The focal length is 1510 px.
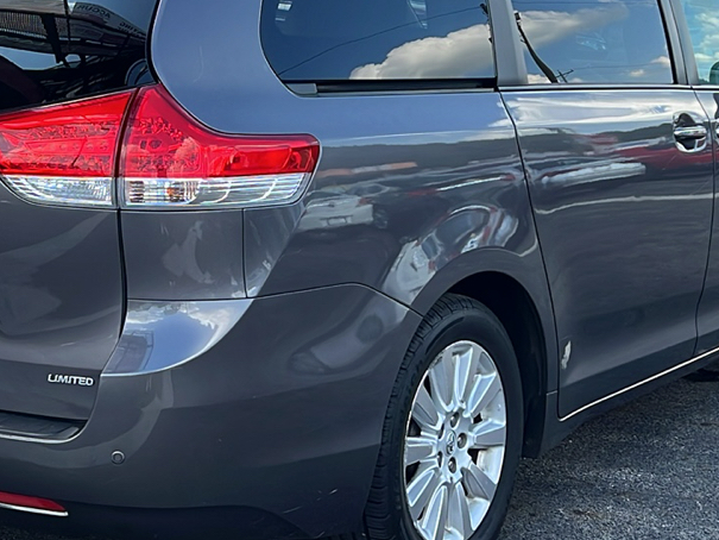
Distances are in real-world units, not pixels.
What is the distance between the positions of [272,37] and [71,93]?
505 millimetres

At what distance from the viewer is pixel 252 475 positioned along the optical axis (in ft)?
10.7

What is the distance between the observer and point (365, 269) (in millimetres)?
3421

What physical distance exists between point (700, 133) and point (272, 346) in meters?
2.22

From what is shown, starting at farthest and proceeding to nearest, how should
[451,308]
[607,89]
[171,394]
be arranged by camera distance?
[607,89], [451,308], [171,394]

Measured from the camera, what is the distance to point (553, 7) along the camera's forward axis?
439 cm

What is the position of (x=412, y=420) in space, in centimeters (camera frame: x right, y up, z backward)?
(13, -37, -373)

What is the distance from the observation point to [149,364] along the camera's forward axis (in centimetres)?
309

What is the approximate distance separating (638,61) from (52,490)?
2.48 m

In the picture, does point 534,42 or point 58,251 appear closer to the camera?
point 58,251

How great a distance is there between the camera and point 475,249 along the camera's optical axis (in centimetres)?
378

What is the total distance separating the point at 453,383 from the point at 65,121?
1.28 meters

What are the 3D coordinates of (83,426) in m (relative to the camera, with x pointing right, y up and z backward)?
(-0.57, -0.32, -3.12)

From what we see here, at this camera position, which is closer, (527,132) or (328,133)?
(328,133)

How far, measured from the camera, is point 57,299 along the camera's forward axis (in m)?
3.13

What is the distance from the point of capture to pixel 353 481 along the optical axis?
3.50 meters

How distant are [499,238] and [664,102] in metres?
1.20

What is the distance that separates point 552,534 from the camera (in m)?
4.38

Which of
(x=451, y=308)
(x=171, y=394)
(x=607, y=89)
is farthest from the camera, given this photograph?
(x=607, y=89)

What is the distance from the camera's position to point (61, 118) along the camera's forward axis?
3.08 meters

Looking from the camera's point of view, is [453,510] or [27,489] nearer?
[27,489]

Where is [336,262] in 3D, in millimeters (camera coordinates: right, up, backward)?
(-50, 18, -3348)

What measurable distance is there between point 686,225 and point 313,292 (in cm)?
197
